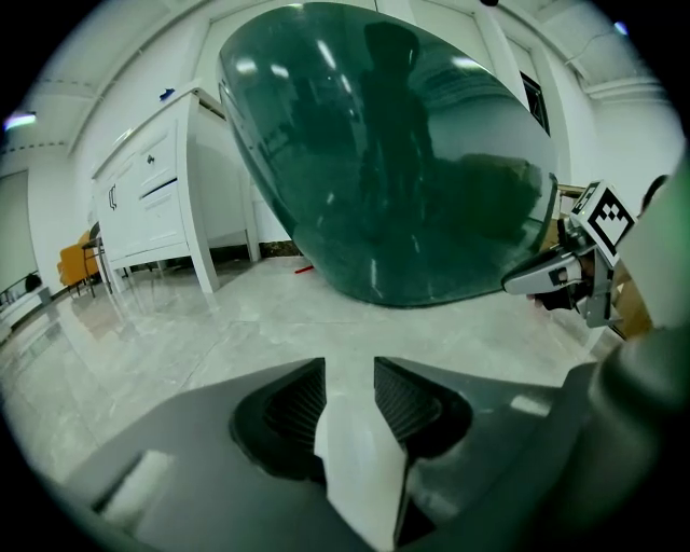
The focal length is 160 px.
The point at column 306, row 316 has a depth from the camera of 14.7 inches.
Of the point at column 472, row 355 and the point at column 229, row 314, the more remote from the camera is the point at column 229, row 314.
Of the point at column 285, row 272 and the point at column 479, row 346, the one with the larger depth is the point at column 285, row 272.
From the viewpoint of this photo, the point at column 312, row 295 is 18.3 inches away.
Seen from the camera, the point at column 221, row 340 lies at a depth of 11.3 inches.
